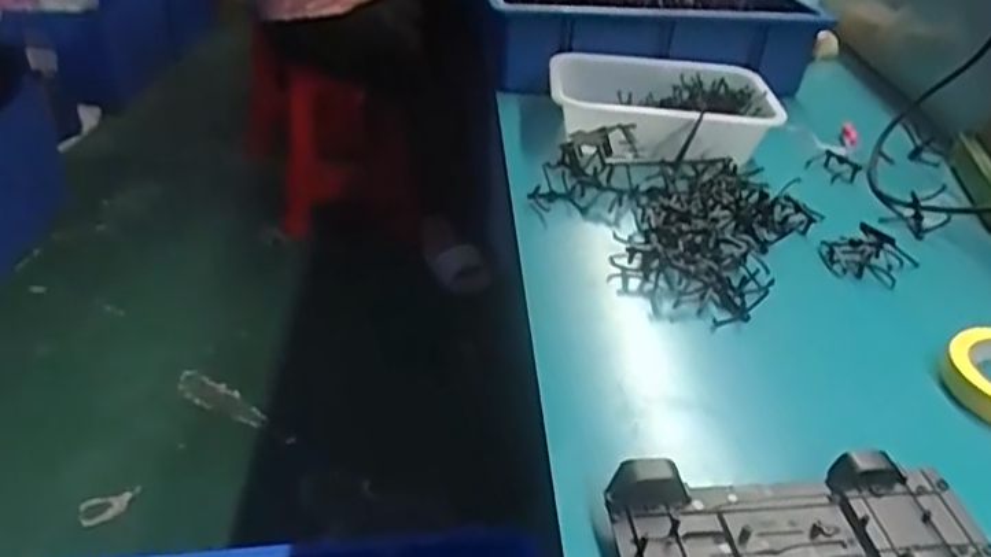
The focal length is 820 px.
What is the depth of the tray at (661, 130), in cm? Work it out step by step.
Endpoints: (553, 101), (786, 116)
True span ≈ 24.6 cm
Span in pixels = √((786 - 553)² + (116 - 101)²) = 233 px
Depth = focal length · true span / span in pixels = 820 · 24.6 / 233 = 86.6 cm
